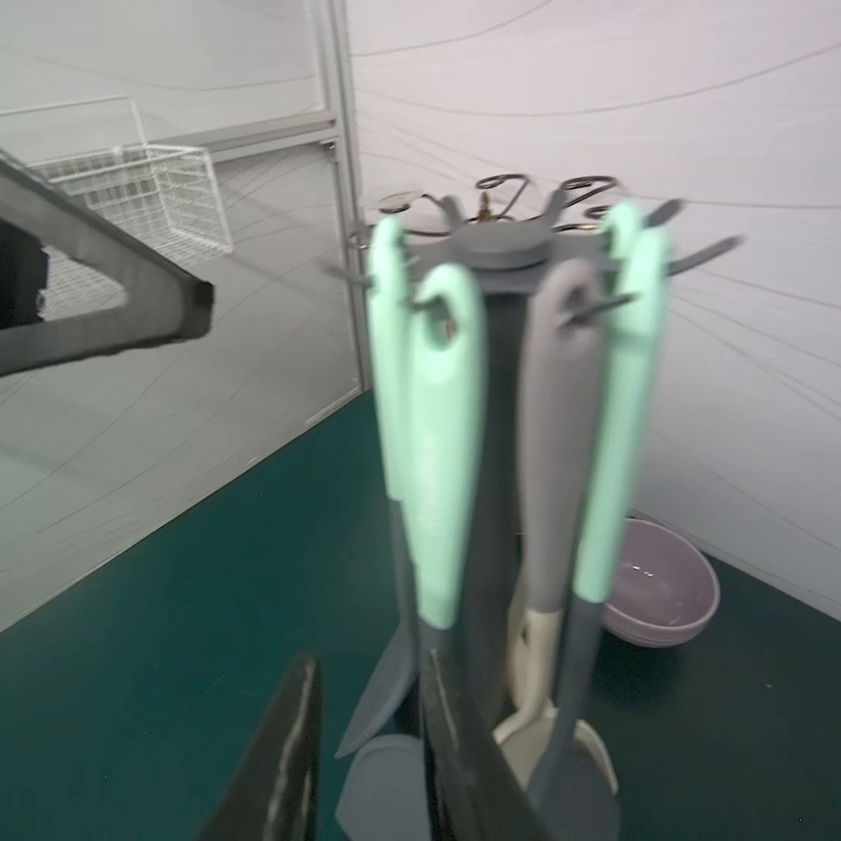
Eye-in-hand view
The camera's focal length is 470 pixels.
**Question:** Which way in the onboard image, up or down, gets the tool pointing at the grey handle @ (x=561, y=345)?
**Answer:** up

**Question:** Along the approach direction, how far must the gripper still advance to reach the grey handle @ (x=561, y=345)? Measure in metres.
**Answer:** 0.034

**Question:** how far sideways is the grey handle @ (x=561, y=345) from the tool tip
Measure in metres.
**Answer:** right 0.041

